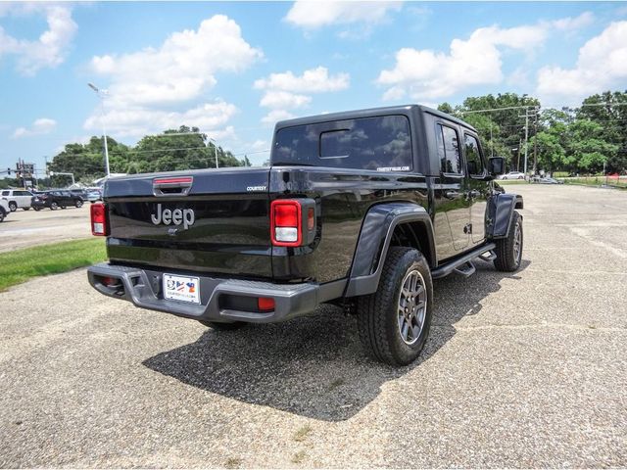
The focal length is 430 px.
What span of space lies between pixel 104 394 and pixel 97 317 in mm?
1973

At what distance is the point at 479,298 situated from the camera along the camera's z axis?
16.2 feet

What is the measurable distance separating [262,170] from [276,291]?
0.66 metres

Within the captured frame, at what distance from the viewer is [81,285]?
6211 millimetres

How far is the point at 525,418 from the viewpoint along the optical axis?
246 centimetres

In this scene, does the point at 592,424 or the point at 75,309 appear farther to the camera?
the point at 75,309

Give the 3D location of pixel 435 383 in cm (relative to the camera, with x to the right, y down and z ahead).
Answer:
(82, 100, 291)

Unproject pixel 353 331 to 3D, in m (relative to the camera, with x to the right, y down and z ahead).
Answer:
(0.36, 0.88, 3.93)

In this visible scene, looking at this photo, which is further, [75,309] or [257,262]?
[75,309]

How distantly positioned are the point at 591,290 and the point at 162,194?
16.3 ft

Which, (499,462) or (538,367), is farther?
(538,367)

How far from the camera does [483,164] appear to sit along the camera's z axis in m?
5.50

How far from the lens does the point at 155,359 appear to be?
11.5ft

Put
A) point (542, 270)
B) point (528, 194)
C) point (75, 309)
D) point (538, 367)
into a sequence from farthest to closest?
point (528, 194) → point (542, 270) → point (75, 309) → point (538, 367)

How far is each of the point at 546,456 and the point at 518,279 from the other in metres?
4.07

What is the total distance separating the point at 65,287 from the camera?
6.14 m

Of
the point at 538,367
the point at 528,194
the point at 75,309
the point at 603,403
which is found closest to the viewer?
the point at 603,403

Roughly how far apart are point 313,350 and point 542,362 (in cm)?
171

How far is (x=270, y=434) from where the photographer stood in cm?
240

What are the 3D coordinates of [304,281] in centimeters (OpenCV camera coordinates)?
(-5, 26, 244)

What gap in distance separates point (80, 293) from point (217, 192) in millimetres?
4245

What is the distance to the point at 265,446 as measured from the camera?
2.29 metres

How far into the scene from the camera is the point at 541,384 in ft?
9.34
